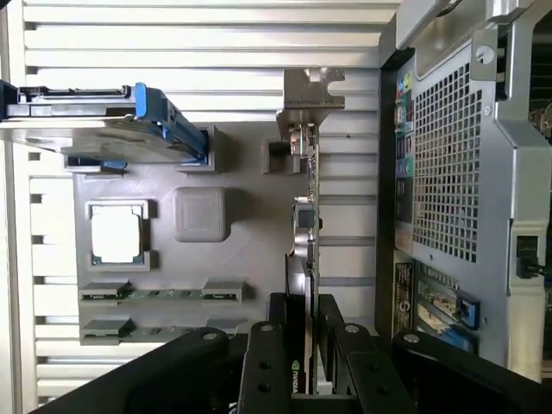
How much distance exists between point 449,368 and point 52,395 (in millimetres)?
392

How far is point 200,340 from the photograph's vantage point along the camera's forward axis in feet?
0.33

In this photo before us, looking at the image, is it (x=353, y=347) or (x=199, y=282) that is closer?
(x=353, y=347)

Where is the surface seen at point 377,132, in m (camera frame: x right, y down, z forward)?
(0.096, -0.074, 0.320)

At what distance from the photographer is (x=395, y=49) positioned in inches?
10.28

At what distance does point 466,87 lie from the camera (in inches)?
7.48

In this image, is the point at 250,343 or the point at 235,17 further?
the point at 235,17

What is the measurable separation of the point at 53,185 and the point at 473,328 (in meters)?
0.36

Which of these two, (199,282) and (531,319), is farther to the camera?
(199,282)

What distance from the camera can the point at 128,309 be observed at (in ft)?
1.04

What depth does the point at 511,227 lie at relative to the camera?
0.15m

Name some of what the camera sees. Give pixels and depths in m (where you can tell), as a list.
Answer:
- square silver chip [115,233]: 0.303 m
- metal end bracket [310,95]

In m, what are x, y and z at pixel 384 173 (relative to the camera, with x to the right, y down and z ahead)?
(0.097, -0.033, 0.302)

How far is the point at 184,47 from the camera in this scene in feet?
1.04

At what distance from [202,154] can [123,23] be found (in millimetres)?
163

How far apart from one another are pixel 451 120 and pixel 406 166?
0.238ft

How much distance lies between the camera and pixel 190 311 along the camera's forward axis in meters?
0.32

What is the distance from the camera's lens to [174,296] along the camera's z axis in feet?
1.01
